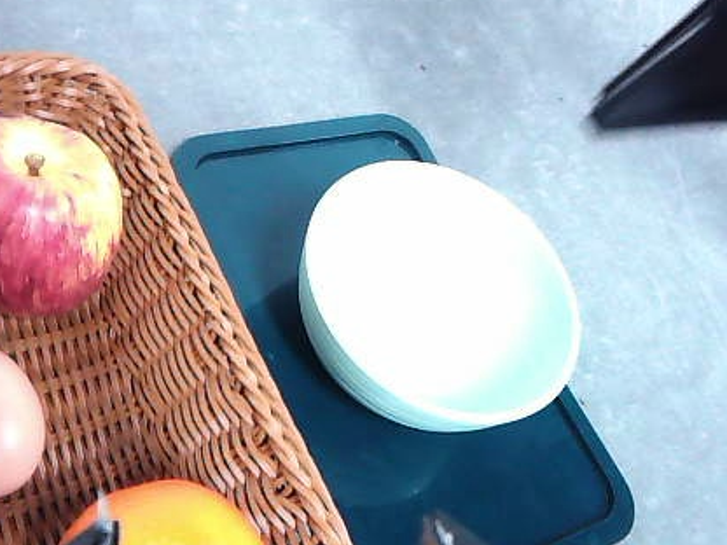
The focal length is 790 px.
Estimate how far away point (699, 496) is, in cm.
43.4
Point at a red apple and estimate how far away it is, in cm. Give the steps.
Pixel: (28, 194)
Endpoints: (27, 117), (27, 313)
Apparent span = 313 - 117 = 196 px
True span ~ 7.6 cm
Depth = focal length * true span / apparent span = 790 * 7.6 / 196 = 30.6 cm
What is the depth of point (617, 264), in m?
0.501
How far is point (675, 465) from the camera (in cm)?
44.0
